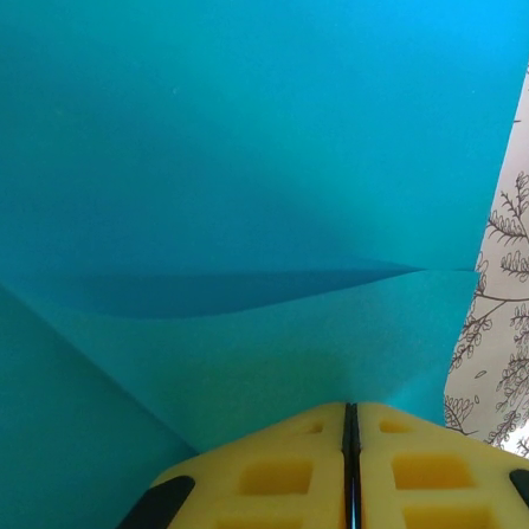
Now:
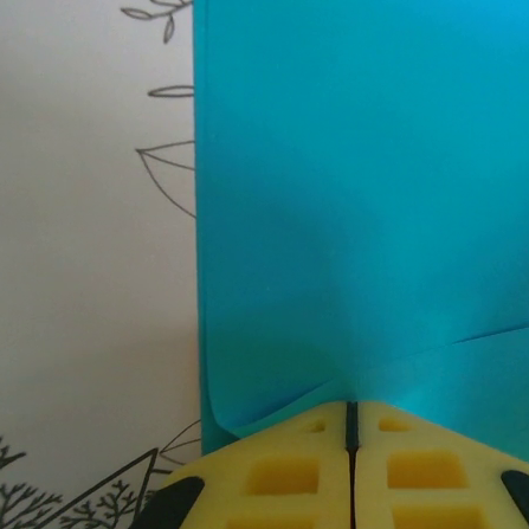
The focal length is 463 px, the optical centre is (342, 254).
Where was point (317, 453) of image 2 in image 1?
on the gripper
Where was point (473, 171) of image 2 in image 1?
[387, 34]
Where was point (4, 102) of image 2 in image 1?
out of view
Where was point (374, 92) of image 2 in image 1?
out of view
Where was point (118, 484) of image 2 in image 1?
out of view
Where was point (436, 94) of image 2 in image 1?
out of view
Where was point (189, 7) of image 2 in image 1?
out of view
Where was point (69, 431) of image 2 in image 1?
out of view
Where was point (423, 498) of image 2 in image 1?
on the gripper
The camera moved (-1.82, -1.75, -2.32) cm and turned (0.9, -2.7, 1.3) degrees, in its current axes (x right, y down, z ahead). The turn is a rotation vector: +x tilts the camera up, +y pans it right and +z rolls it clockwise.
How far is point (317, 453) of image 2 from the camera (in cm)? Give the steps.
Same point in image 1: it moves with the camera, so can't triangulate
Estimated depth ≈ 6.9 cm
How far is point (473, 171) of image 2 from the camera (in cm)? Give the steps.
Same point in image 1: (387, 34)
Lens distortion: small
With the camera's turn undone = (387, 34) rotated by (-0.9, 2.7, -1.3) degrees = (404, 40)
Disparity in y = 40 − 171 = -131 px
Pixels from centre = 40 − 254 = -214 px
Depth = (focal length × move down − pixels from centre × move ahead) / disparity = (463 × (-1.75) − (-214) × (-2.32)) / (-131) = (-810.25 − 496.48) / (-131) = -1306.73 / (-131) = 10.0 cm
